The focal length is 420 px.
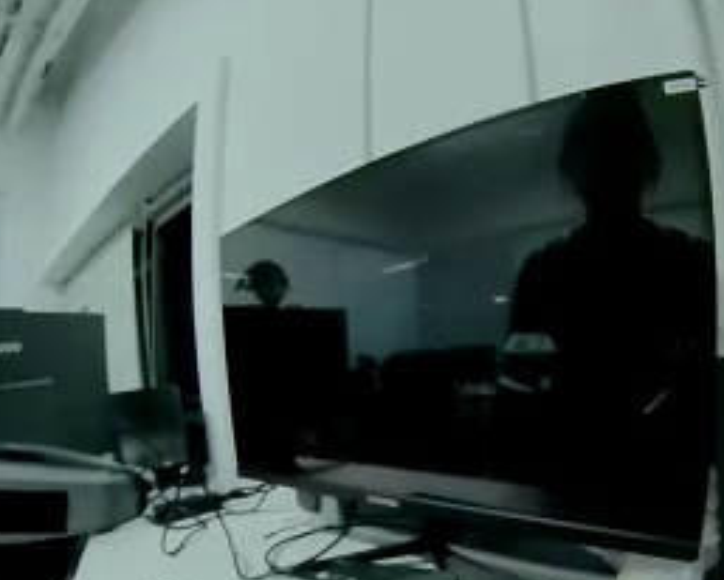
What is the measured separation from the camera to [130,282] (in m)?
1.87

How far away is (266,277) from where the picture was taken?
1.913 feet

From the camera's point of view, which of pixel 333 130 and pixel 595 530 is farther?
pixel 333 130

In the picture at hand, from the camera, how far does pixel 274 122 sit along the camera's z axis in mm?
1007

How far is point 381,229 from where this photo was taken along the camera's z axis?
1.469ft

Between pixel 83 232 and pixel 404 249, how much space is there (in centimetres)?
214.2

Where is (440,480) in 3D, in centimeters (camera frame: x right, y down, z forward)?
(7.1, 17.3, 36.2)

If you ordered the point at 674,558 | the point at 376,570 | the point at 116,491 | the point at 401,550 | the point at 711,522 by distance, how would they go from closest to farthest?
the point at 116,491, the point at 674,558, the point at 711,522, the point at 376,570, the point at 401,550

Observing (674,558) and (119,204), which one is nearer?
(674,558)

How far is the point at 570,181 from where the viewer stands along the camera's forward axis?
12.47 inches

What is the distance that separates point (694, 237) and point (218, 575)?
24.45 inches

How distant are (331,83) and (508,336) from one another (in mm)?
747

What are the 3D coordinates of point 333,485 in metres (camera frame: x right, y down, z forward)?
(-0.039, 0.223, 0.465)

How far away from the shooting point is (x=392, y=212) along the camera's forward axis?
44.0 centimetres

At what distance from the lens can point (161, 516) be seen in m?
0.70

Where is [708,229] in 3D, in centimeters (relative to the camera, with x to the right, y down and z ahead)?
(22.3, -5.9, 24.2)

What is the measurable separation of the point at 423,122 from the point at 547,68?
0.21 meters

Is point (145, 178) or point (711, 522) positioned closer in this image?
point (711, 522)

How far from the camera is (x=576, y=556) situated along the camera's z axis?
0.36 metres

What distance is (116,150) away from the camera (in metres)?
1.70

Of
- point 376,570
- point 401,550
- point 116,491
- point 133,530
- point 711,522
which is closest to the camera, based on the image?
point 116,491

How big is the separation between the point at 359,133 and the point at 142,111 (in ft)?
3.68

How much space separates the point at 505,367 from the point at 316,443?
0.863 ft
